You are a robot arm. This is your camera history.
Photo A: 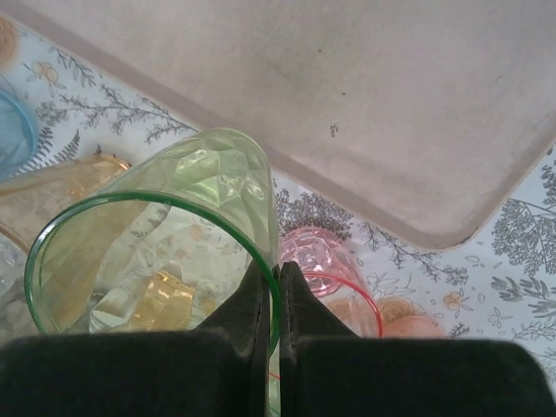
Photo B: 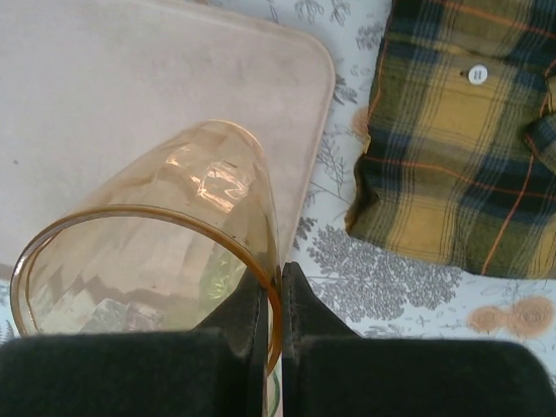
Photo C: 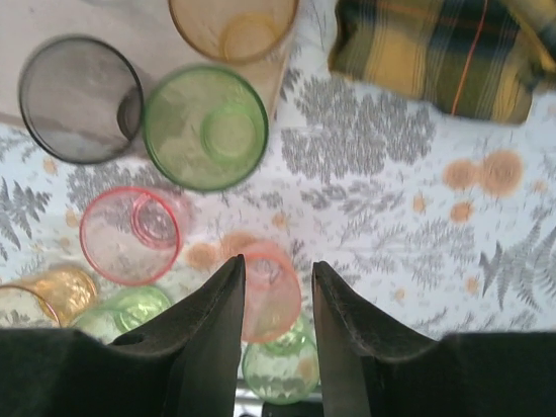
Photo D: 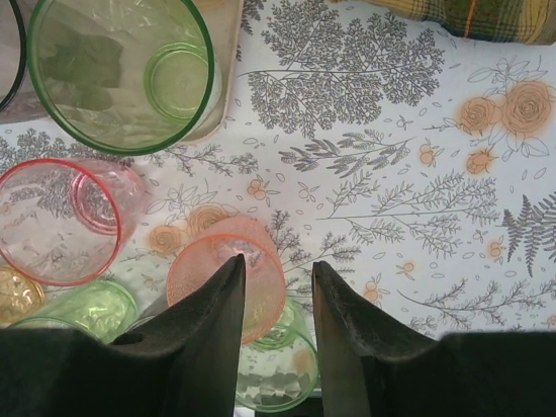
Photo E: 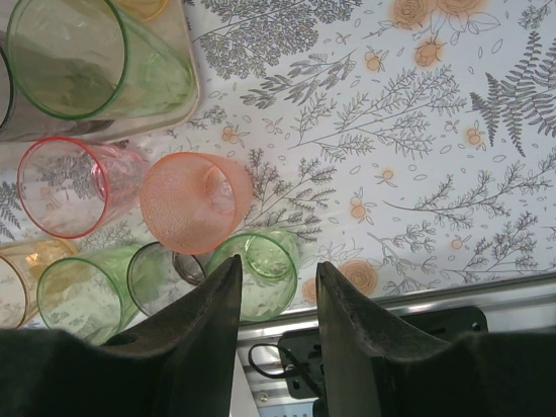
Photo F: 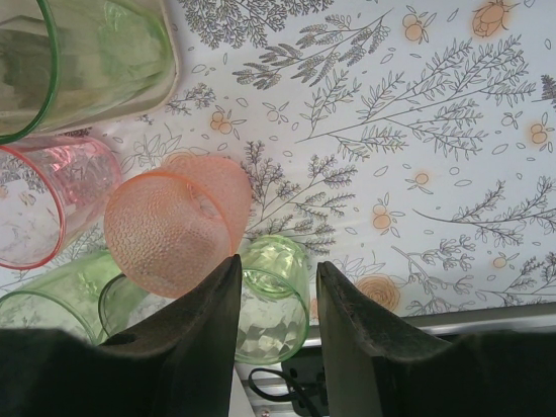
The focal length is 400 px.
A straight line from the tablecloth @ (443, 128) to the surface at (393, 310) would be 14.9 cm long.
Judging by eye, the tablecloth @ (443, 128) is 27.0 cm from the camera.
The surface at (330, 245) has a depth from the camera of 31.4 cm.
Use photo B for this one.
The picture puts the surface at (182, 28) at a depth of 30.9 cm.
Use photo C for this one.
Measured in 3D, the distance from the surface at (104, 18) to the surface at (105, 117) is 17.5 cm.
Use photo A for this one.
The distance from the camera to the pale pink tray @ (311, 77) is 26.5 cm.
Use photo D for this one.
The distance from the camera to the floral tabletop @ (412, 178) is 33.6 cm.
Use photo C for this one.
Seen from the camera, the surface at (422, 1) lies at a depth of 35.3 cm.
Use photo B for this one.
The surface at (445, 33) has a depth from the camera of 27.2 cm.
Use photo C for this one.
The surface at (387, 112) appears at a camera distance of 39.7 cm.
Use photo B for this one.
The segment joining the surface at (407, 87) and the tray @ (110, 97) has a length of 23.3 cm.
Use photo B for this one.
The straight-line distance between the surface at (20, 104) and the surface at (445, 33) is 33.5 cm.
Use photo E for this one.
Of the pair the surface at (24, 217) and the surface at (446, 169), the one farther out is the surface at (24, 217).
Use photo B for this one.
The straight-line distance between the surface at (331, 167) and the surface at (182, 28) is 16.0 cm.
